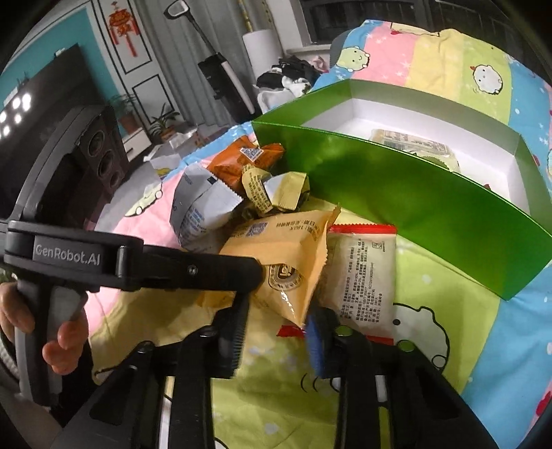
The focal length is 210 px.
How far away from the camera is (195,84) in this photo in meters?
1.423

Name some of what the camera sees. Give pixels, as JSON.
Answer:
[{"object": "cartoon-print quilt", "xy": [448, 362]}]

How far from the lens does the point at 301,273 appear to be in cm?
10.4

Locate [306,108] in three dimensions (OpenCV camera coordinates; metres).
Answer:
(0.039, -0.152, 0.218)

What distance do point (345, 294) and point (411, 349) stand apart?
6.2 centimetres

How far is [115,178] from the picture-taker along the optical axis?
0.129 metres

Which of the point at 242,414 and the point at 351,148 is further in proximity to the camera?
the point at 351,148

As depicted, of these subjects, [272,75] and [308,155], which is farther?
[272,75]

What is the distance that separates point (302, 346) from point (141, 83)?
2406 mm

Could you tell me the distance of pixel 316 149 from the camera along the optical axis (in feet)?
0.491

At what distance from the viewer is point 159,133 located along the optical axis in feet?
5.598

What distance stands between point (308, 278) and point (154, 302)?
0.137 m

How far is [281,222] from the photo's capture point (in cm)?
13.5

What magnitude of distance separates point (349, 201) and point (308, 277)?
0.089m

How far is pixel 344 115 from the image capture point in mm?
272

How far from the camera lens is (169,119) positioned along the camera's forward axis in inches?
70.13

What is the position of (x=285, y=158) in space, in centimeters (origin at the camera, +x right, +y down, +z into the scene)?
(1.0, -7.0, 18.3)

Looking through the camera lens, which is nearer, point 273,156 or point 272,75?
point 273,156
